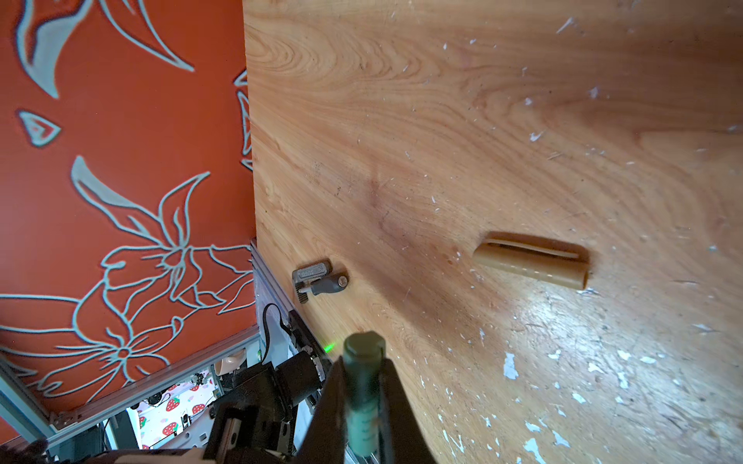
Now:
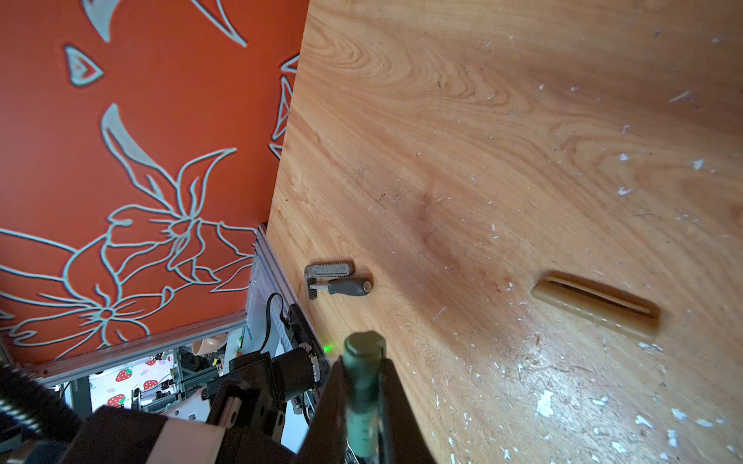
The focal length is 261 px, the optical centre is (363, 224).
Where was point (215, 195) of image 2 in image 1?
[199, 221]
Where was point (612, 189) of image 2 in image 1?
[525, 136]
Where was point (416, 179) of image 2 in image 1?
[362, 167]
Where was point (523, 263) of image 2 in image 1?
[465, 230]
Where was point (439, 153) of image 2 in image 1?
[375, 136]
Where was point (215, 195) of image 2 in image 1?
[199, 220]
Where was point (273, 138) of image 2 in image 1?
[244, 153]
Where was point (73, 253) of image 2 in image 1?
[77, 303]
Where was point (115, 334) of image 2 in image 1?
[136, 370]
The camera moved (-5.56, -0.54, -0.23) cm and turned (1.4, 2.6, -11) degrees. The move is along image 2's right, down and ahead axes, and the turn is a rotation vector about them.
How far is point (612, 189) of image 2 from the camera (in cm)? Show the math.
Same point in image 1: (525, 136)
Lens distortion: small
Without the rotation = (525, 136) rotated by (-1.4, -2.6, 11) degrees = (521, 176)
Disparity in x = 521 − 612 = -91 px
Pixels from centre = 521 − 363 = 158 px
Depth = (focal length × move right − pixels from centre × move ahead) ÷ disparity = (261 × (-5.56) − 158 × (-0.23)) ÷ (-91) = (-1451.16 − (-36.34)) ÷ (-91) = -1414.82 ÷ (-91) = 15.5 cm
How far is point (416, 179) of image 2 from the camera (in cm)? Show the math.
Same point in image 1: (362, 167)
Lens distortion: small
Without the rotation = (362, 167) rotated by (-1.4, -2.6, 11) degrees = (360, 173)
Disparity in x = 360 − 416 = -56 px
Pixels from centre = 360 − 363 = -3 px
Depth = (focal length × move right − pixels from centre × move ahead) ÷ disparity = (261 × (-5.56) − (-3) × (-0.23)) ÷ (-56) = (-1451.16 − 0.69) ÷ (-56) = -1451.85 ÷ (-56) = 25.9 cm
